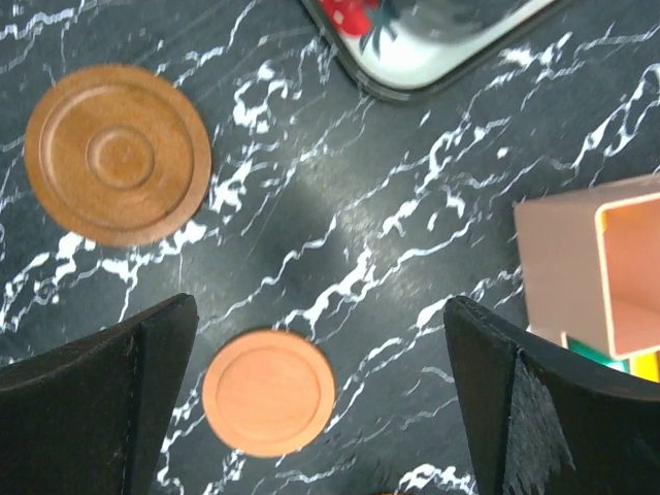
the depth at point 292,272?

roughly 0.30 m

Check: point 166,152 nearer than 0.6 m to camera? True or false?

true

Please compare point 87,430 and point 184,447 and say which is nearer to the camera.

point 87,430

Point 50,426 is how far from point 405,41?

roughly 0.28 m

